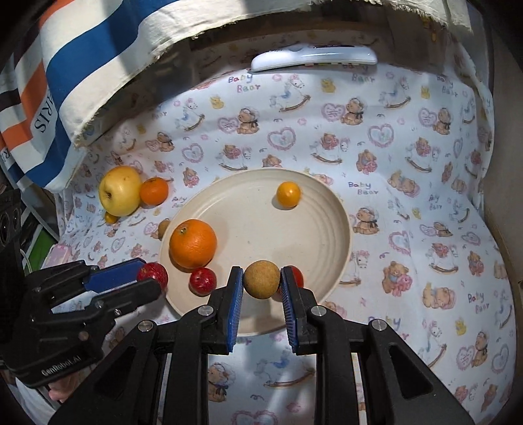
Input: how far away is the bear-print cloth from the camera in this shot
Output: The distance between the camera and the bear-print cloth comes out to 203 millimetres.
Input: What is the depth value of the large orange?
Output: The distance between the camera and the large orange comes out to 177 millimetres.
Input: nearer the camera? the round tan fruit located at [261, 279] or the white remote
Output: Of the round tan fruit located at [261, 279] and the white remote, the one in front from the camera's view is the round tan fruit.
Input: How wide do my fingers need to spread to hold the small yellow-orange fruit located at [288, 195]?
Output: A gripper closing on the small yellow-orange fruit located at [288, 195] needs an opening of about 27 millimetres.
